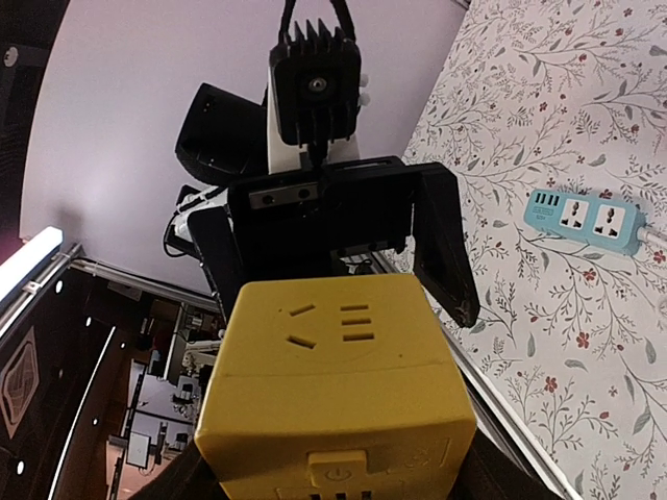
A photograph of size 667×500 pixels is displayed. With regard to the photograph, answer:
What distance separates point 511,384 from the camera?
1.266 feet

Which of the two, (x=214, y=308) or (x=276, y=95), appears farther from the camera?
(x=214, y=308)

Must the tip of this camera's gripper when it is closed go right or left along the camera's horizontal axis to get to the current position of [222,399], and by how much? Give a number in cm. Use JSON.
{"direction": "left", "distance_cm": 2.5}

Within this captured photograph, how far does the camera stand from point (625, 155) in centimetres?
31.1

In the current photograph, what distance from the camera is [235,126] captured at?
8.78 inches

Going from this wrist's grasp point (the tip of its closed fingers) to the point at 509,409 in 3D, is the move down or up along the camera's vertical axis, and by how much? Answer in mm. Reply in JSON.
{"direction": "down", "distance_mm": 148}

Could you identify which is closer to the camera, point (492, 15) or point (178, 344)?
point (492, 15)

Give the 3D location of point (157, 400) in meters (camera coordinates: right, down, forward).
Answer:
(-2.014, 1.729, 3.445)

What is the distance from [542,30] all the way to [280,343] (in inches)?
26.75

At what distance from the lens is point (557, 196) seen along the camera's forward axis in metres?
0.37

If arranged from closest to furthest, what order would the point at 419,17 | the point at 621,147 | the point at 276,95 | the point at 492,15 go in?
the point at 276,95 → the point at 621,147 → the point at 492,15 → the point at 419,17

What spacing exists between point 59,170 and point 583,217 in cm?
104.9

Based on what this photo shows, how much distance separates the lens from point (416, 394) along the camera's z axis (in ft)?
0.23

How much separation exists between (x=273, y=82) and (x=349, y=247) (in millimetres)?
108

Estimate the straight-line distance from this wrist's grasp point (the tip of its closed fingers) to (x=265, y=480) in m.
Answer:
0.03

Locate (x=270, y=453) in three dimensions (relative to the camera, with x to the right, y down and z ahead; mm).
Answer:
(-13, 42, 63)

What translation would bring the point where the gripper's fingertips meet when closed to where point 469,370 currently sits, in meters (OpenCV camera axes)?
(0.189, 0.121, 0.368)

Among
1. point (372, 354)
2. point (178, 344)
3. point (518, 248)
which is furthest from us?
point (178, 344)

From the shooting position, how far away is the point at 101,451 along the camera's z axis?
3.60 metres

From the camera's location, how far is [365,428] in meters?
0.06

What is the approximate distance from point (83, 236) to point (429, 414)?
3.233 feet

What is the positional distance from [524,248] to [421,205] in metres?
0.33

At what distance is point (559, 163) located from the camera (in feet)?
1.34

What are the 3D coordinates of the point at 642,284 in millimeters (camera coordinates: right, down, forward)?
(311, 37, 266)

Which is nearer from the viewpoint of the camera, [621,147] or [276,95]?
[276,95]

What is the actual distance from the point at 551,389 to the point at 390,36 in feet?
2.69

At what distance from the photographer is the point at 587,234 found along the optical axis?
319 millimetres
